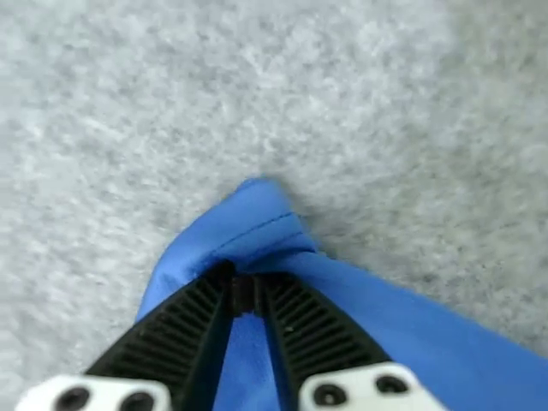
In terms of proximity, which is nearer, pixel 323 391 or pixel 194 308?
pixel 323 391

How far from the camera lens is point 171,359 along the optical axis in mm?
84

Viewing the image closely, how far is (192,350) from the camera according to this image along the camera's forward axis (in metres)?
0.087

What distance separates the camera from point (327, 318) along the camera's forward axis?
0.095 meters

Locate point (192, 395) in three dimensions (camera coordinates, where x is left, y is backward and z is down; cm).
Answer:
(1.5, -8.0, 3.9)

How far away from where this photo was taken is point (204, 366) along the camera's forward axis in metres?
0.090

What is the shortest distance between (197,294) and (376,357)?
0.048 m

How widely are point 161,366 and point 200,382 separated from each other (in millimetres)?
10

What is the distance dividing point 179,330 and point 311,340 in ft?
0.102

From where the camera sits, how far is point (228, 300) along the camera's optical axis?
114 millimetres

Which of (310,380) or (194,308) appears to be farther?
(194,308)

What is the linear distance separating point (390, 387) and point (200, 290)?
5.5 centimetres

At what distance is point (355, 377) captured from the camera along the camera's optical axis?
0.245ft

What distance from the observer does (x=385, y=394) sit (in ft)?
0.240

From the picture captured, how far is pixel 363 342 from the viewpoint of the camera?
0.088m

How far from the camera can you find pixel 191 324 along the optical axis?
0.095 m

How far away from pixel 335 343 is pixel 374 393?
0.69 inches

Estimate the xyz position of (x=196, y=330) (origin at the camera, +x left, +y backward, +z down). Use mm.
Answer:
(16, -93, 31)

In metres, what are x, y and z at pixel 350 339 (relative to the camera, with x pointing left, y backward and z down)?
(-0.020, -0.089, 0.031)
